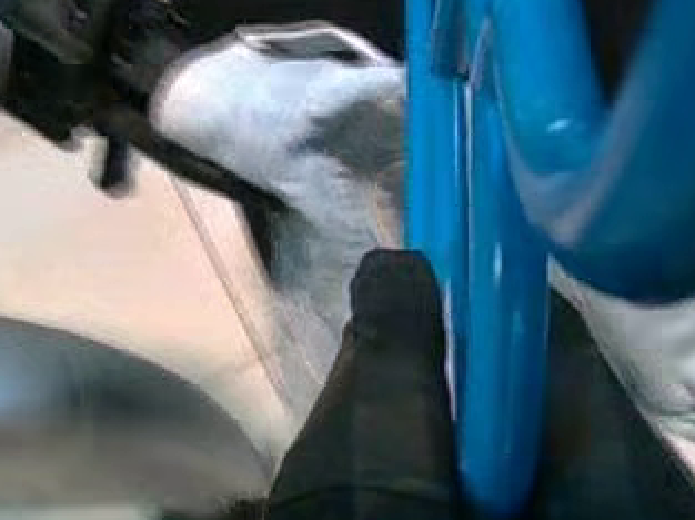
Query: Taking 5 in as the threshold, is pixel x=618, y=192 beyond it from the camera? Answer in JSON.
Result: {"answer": false}
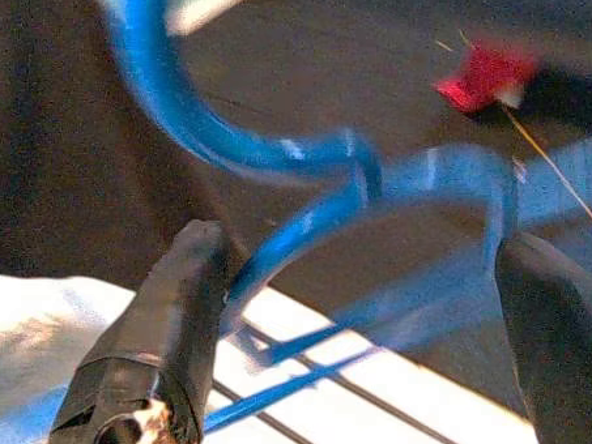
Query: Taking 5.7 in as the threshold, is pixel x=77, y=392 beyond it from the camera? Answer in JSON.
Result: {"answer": false}
